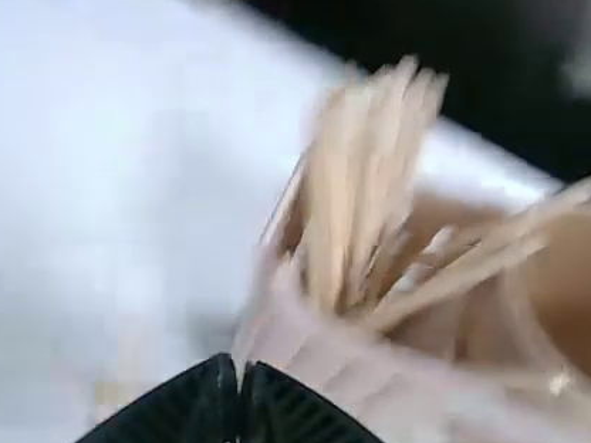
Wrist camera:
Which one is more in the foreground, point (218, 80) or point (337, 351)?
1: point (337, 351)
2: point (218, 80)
1
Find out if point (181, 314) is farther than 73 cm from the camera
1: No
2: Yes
1
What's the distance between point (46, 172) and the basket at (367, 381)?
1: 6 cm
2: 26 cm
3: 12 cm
2
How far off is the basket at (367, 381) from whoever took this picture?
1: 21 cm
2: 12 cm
1
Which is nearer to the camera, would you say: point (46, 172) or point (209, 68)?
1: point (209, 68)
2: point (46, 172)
2
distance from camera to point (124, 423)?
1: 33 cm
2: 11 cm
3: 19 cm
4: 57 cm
2
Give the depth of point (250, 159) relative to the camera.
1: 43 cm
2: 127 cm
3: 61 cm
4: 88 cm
1
